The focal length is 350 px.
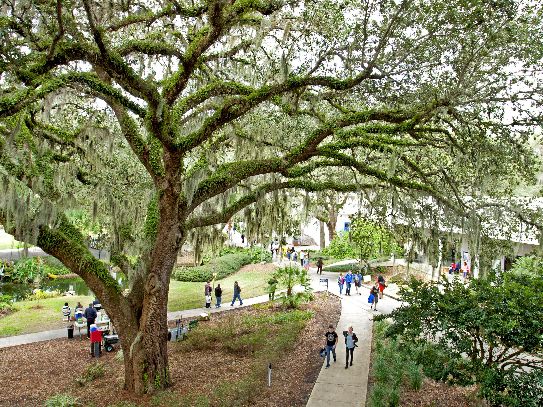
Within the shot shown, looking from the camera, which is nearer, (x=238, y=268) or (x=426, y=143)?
(x=426, y=143)

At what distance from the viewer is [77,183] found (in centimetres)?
994

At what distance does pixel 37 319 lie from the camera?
12898mm

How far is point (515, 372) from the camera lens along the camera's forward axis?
5029 millimetres

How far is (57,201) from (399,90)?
26.3 feet

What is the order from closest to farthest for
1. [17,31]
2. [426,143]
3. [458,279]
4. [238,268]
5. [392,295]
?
[17,31]
[458,279]
[426,143]
[392,295]
[238,268]

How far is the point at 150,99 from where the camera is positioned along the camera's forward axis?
20.2ft

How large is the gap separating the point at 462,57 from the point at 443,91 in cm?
74

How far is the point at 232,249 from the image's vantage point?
26.8 metres

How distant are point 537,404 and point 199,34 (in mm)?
7822

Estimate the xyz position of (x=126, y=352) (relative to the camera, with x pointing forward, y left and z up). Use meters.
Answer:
(7.10, 2.94, -3.01)

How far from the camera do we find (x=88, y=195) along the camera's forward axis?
10211 mm

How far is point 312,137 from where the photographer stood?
7558 mm

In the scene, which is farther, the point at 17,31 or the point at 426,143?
the point at 426,143

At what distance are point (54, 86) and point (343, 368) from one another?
845cm

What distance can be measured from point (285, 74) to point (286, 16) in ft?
9.73

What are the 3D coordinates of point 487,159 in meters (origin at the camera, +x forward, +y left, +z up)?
(8.14, -4.92, 1.01)

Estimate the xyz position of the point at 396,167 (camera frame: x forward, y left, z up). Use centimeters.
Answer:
(856, -300, 87)

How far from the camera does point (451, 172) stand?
9.00 m

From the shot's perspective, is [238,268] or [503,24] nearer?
[503,24]

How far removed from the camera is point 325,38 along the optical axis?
8523 mm

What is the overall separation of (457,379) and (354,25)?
7.54 m

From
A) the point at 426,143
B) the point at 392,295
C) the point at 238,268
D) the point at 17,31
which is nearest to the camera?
the point at 17,31
